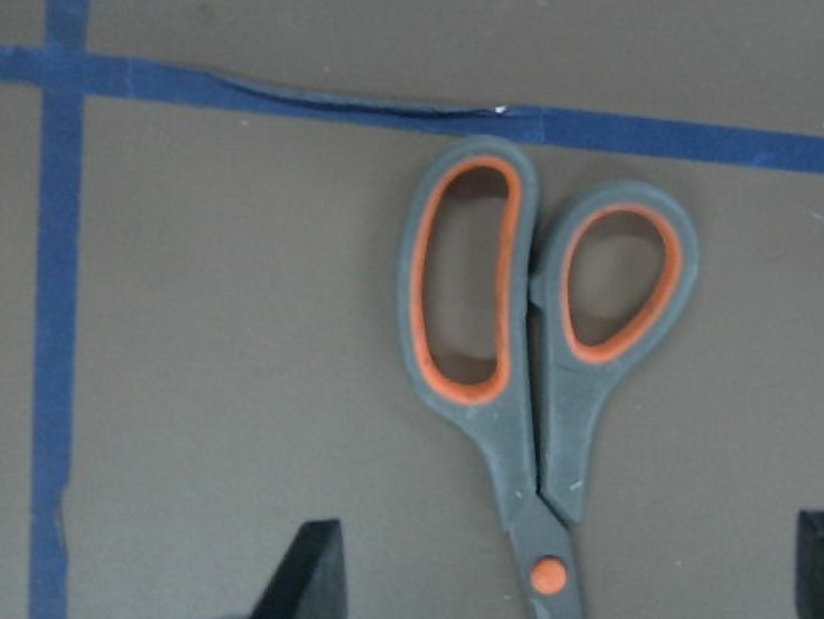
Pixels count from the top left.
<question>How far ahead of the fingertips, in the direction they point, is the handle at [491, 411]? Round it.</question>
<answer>4 centimetres.</answer>
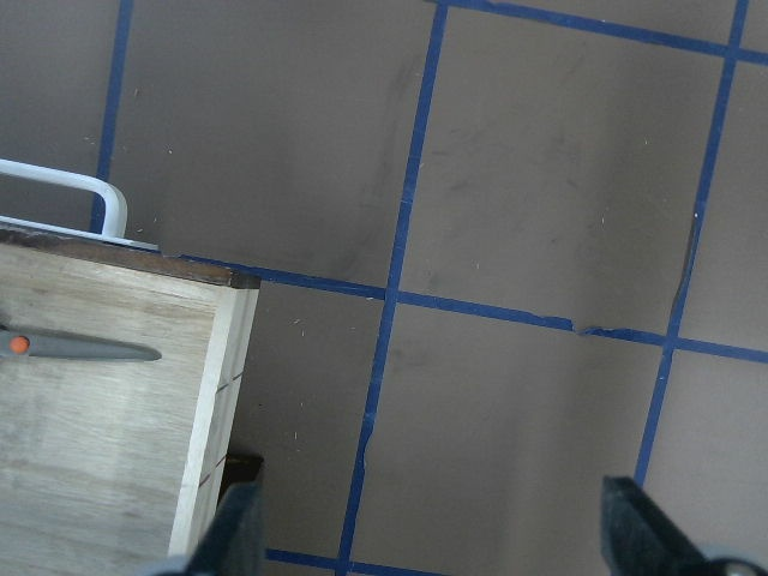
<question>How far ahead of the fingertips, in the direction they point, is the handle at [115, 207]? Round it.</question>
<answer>15 centimetres.</answer>
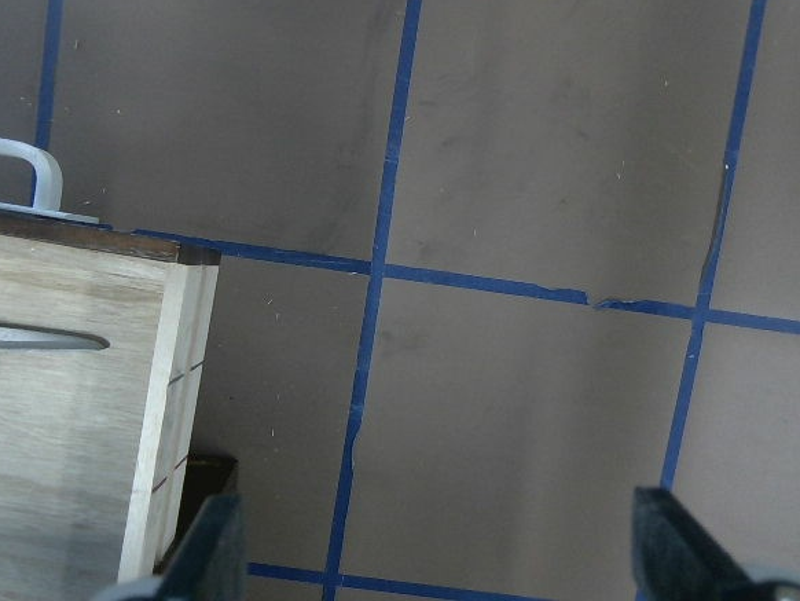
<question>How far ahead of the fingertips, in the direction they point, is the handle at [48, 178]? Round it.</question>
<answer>15 centimetres.</answer>
